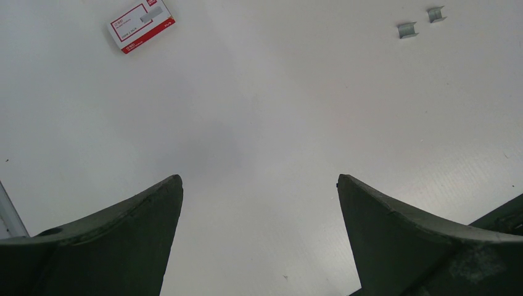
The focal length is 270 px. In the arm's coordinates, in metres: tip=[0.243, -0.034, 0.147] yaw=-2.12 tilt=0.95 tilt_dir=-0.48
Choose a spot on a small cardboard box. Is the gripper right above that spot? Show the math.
Small cardboard box: at (146, 18)
Going straight down, the gripper lands at: (272, 173)
Offset right in the image ≈ -0.139 m
Offset up in the image ≈ 0.172 m
Image right, in the arm's axes = (cos(yaw), sin(yaw)) = (cos(-2.12), sin(-2.12)) = (-0.522, -0.853)
Image up, in the arm's axes = (-sin(yaw), cos(yaw)) = (0.853, -0.522)
Move = offset right * image right + offset up * image up = -0.139 * (-0.522, -0.853) + 0.172 * (0.853, -0.522) = (0.219, 0.029) m
New position = tip + move = (0.243, -0.034) + (0.219, 0.029) = (0.462, -0.005) m
Length of the move = sqrt(0.219^2 + 0.029^2) = 0.221 m
Lined up (within 0.02 m)? 0.221 >= 0.02, so no
